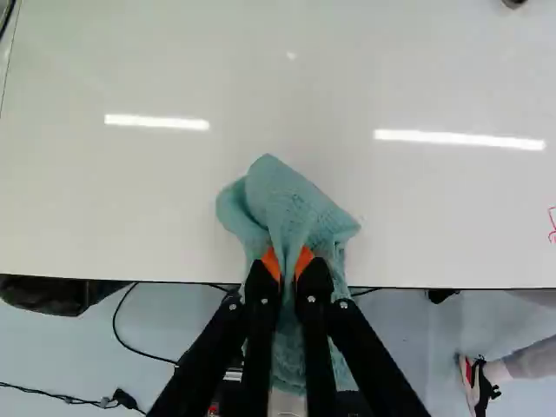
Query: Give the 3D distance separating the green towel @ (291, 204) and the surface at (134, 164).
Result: Estimated: 23 cm.
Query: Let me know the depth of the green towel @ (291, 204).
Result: That's 19 cm.
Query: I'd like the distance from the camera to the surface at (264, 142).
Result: 27 cm or so.
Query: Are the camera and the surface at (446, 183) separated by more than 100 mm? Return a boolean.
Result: true
